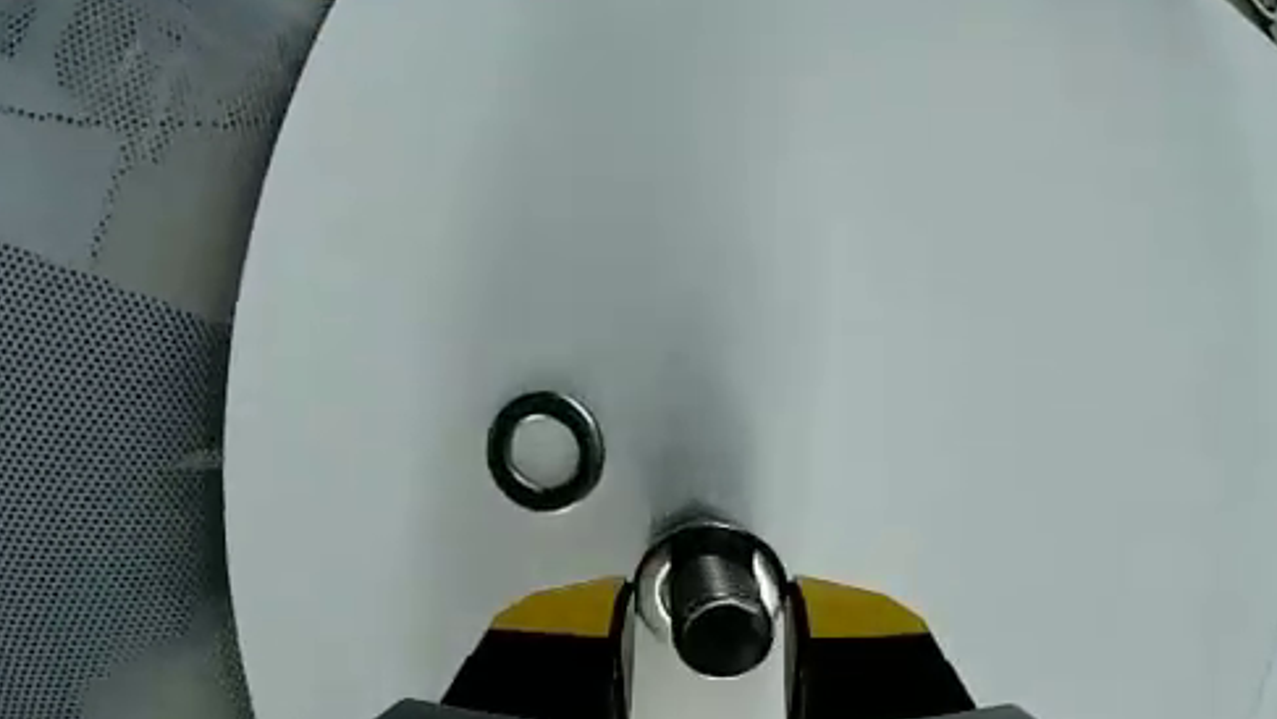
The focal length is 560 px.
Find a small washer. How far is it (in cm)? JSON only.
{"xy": [541, 408], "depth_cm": 16.2}
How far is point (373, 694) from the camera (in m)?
0.146
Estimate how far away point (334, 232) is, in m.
0.167
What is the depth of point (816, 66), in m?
0.187
